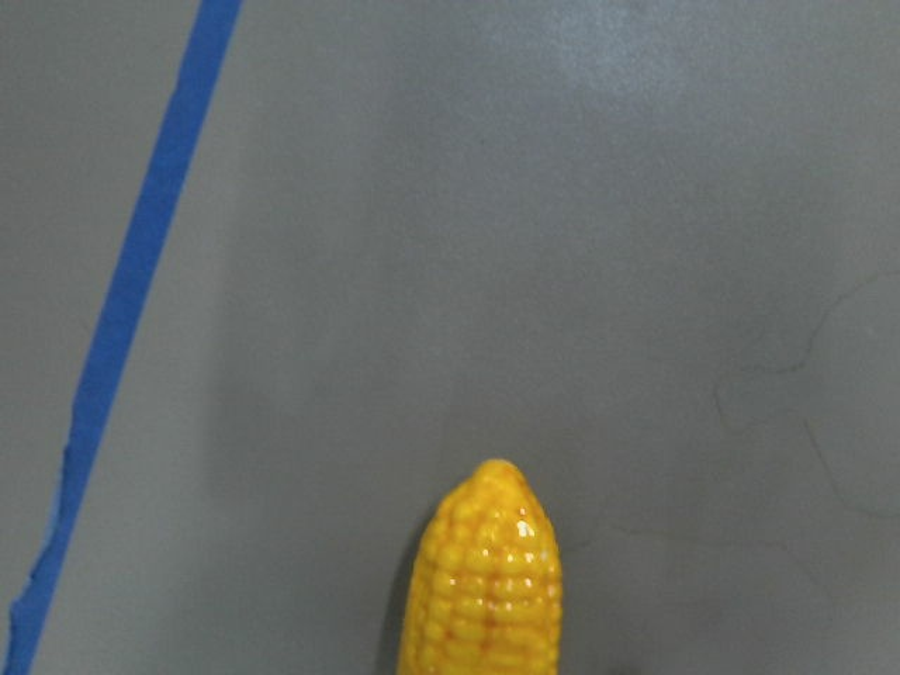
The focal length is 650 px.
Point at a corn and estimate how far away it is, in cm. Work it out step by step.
Position in the image: (485, 587)
Endpoints: (414, 567), (560, 567)
Size in the image = 560 - 414 = 146 px
Physical size ≈ 3.4 cm
Depth = focal length · physical size / size in the image = 650 · 3.4 / 146 = 15.1 cm
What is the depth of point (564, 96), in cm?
16.6
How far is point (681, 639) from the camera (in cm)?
17.6
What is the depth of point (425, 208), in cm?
16.8
